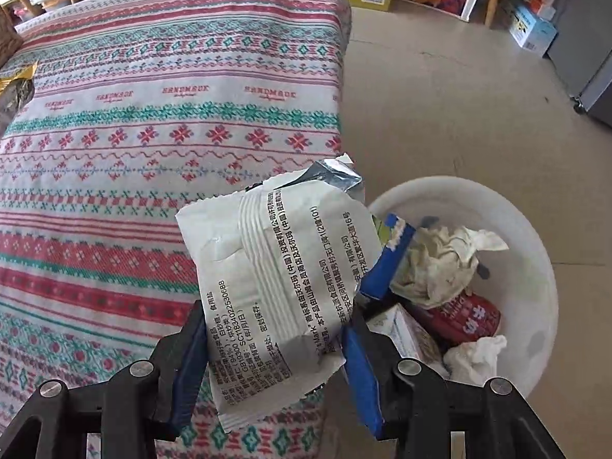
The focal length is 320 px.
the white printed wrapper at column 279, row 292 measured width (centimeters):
5.4
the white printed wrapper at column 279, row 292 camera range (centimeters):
10.4
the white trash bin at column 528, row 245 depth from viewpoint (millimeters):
196
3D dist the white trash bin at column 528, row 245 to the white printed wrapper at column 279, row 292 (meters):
0.220
